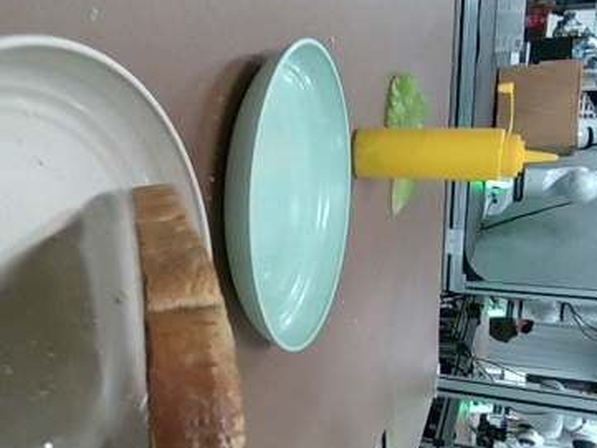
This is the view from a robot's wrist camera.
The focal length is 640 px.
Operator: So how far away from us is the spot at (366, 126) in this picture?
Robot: It's roughly 0.683m from the lens.
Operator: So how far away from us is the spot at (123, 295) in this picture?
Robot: It's roughly 0.252m from the lens.
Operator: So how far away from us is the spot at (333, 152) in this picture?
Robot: It's roughly 0.512m from the lens.
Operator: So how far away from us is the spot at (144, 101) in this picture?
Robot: It's roughly 0.249m from the lens.
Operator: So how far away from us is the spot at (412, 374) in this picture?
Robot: It's roughly 1.160m from the lens.
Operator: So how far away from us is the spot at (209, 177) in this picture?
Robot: It's roughly 0.350m from the lens.
